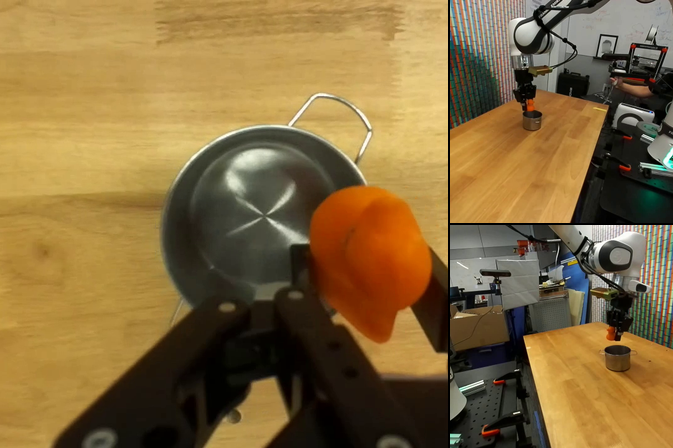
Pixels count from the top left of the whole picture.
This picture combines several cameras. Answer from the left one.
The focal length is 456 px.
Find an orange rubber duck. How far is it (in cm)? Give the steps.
Pixel: (375, 255)
Edge pixels: (313, 214), (421, 296)
Size in pixels = √((421 − 313)² + (296 − 214)²) = 136 px
Actual size ≈ 4.4 cm
Distance = focal length × actual size ÷ size in pixels = 456 × 4.4 ÷ 136 = 14.8 cm
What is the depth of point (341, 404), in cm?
7.7
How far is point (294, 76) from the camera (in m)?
0.26
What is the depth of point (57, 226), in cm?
26.1
